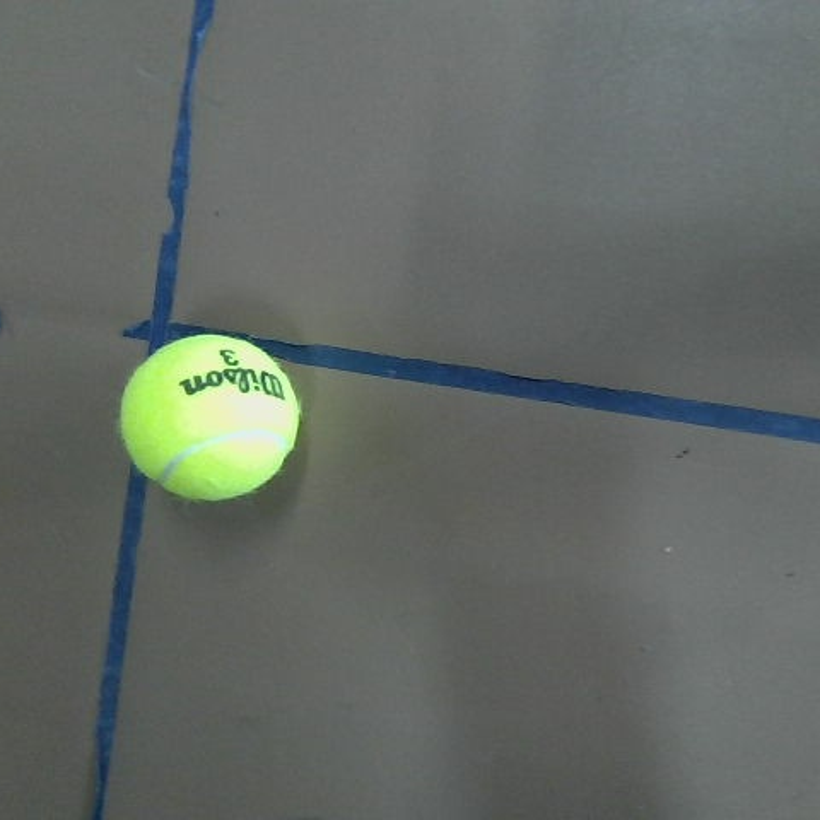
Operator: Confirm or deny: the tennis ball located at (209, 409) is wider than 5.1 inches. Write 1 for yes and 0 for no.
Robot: 0
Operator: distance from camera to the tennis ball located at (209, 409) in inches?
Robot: 11.8 inches
